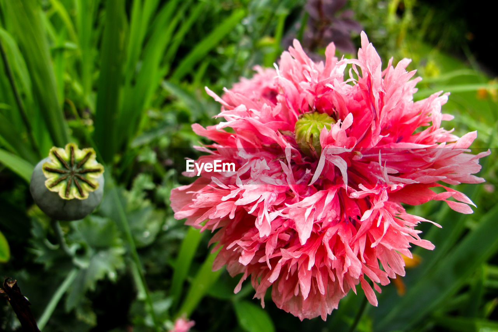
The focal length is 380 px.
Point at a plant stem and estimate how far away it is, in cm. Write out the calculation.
Pixel: (134, 251)
Opposite edges: (108, 176), (159, 330)
Size in the image = sqrt((159 - 108)^2 + (330 - 176)^2) = 162 px
Physical size: about 7.8 cm
Depth = focal length * physical size / size in the image = 380 * 7.8 / 162 = 18.3 cm
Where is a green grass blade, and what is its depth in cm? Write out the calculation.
Pixel: (183, 262)
Opposite edges: (174, 307), (195, 228)
Size in the image = sqrt((195 - 174)^2 + (307 - 228)^2) = 82 px
Physical size: about 4.8 cm
Depth = focal length * physical size / size in the image = 380 * 4.8 / 82 = 22.2 cm
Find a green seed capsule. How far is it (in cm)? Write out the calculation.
Pixel: (68, 183)
Opposite edges: (46, 214), (92, 149)
Size in the image = sqrt((92 - 46)^2 + (214 - 149)^2) = 80 px
Physical size: about 3.4 cm
Depth = focal length * physical size / size in the image = 380 * 3.4 / 80 = 16.1 cm
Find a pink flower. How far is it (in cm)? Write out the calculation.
Pixel: (325, 180)
Opposite edges: (215, 247), (447, 97)
Size in the image = sqrt((447 - 215)^2 + (247 - 97)^2) = 276 px
Physical size: about 9.9 cm
Depth = focal length * physical size / size in the image = 380 * 9.9 / 276 = 13.6 cm
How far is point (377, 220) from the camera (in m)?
0.130
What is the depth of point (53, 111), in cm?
19.8
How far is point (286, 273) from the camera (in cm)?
13.7
